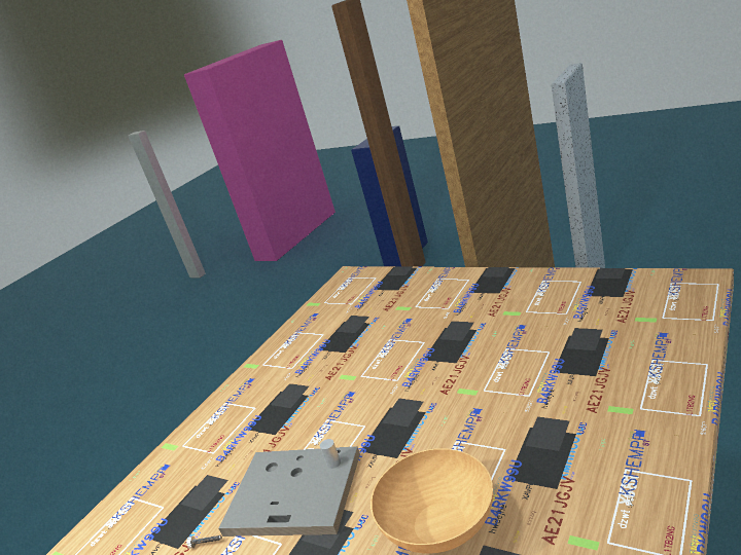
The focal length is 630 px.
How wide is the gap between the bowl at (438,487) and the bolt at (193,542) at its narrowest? 0.20 m.
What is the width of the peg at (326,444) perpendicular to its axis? 0.02 m.
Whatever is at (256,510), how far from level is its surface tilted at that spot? 0 degrees.
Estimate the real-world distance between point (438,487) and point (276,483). 0.22 m.
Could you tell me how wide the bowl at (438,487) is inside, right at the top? 0.13 m.
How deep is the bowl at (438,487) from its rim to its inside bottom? 0.05 m.
